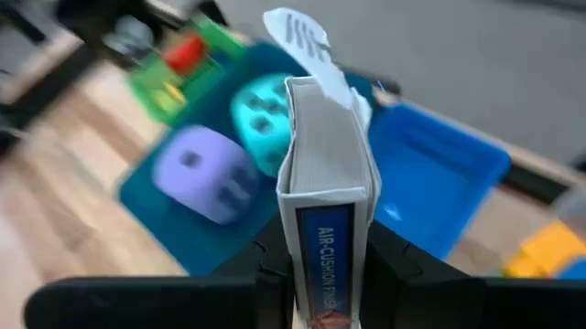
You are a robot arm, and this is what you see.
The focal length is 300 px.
Which is it in the photo: is the cyan dotted die at 259,106 to the left or to the right of the small blue basket at 442,167?
left
Could you check if the purple die at 206,175 is to the left or right of the small blue basket at 442,167 in this image?
left
In the camera image, is the purple die at 206,175 up or down from the cyan dotted die at 259,106?
down
Say whether the cyan dotted die at 259,106 appears up or down from the small blue basket at 442,167 in the image.
up
I'm curious, is the purple die at 206,175 wider than 140 mm? Reply YES or NO.
NO
